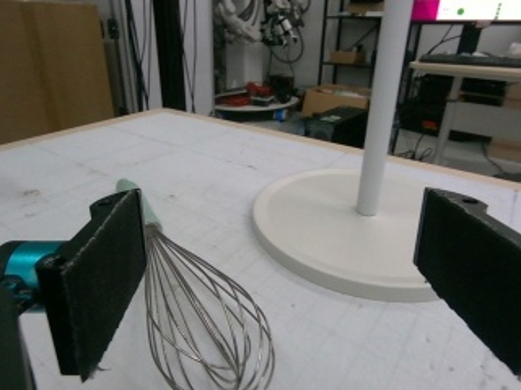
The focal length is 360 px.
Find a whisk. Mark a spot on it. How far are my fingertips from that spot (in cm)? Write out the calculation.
Where the fingertips would meet: at (271, 215), depth ≈ 11.2 cm
Whisk: at (201, 312), depth ≈ 23.0 cm
Ahead = object depth - fingertip depth = 23.0 - 11.2 = 11.8 cm
Right of the fingertips ≈ -3.7 cm
Down from the fingertips ≈ 7.1 cm
Straight-line distance = sqrt(ahead^2 + right^2 + down^2) = sqrt(11.8^2 + (-3.7)^2 + 7.1^2) = 14.3 cm
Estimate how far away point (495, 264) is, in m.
0.070
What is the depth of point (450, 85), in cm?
243.6
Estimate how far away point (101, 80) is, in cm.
196.0
